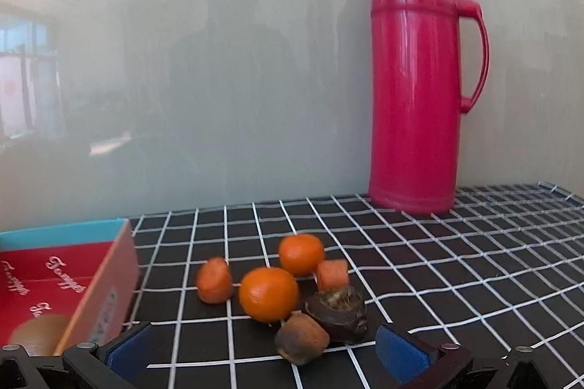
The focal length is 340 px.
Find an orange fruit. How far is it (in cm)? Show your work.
Pixel: (268, 291)
Endpoints: (239, 295), (298, 295)
Apparent span = 298 - 239 = 59 px
Actual span: about 4.2 cm
Depth = focal length * actual span / apparent span = 340 * 4.2 / 59 = 24.2 cm
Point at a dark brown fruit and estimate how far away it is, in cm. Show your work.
Pixel: (301, 341)
Endpoints: (283, 357), (317, 323)
Apparent span = sqrt((317 - 283)^2 + (357 - 323)^2) = 48 px
Actual span: about 2.9 cm
Depth = focal length * actual span / apparent span = 340 * 2.9 / 48 = 20.5 cm
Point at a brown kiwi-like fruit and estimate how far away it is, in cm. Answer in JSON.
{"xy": [40, 334], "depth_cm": 16.4}
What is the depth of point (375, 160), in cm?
45.7
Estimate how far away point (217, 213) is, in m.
0.45
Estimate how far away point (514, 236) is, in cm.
35.2
